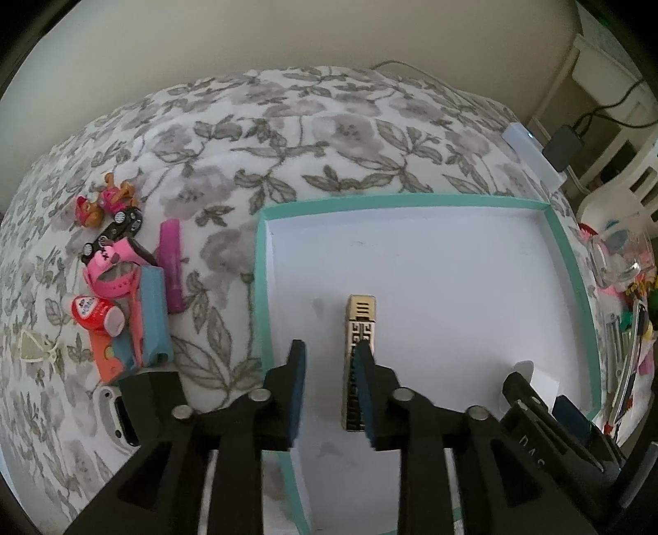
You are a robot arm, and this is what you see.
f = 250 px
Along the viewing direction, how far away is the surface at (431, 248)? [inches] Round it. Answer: 7 in
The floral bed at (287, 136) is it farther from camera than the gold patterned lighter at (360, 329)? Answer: Yes
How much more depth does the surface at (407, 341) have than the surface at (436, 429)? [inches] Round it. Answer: 4 in
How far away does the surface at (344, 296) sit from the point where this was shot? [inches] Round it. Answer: 7 in
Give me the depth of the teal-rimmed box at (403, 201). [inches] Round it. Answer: 7 in
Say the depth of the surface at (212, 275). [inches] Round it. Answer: 7 in
